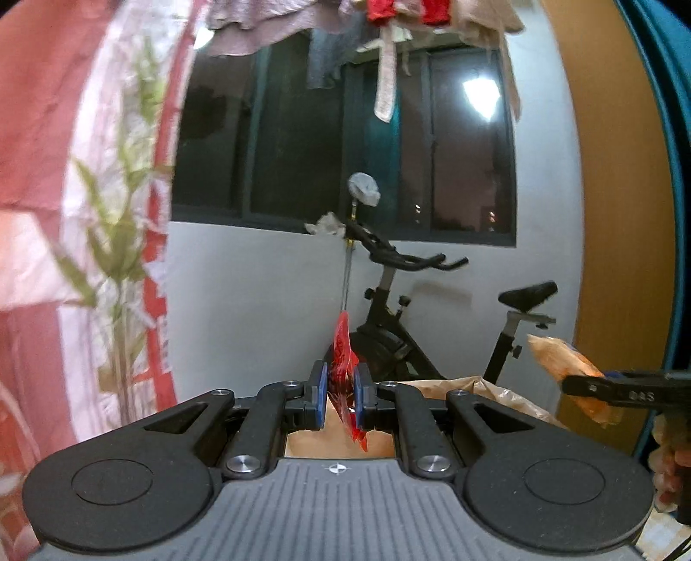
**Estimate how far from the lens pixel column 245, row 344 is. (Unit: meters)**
That's 1.262 m.

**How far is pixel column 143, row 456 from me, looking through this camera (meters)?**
It's 0.055 m away.

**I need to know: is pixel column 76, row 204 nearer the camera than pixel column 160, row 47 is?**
yes

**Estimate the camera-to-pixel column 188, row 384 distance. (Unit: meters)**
I'd say 1.043 m.

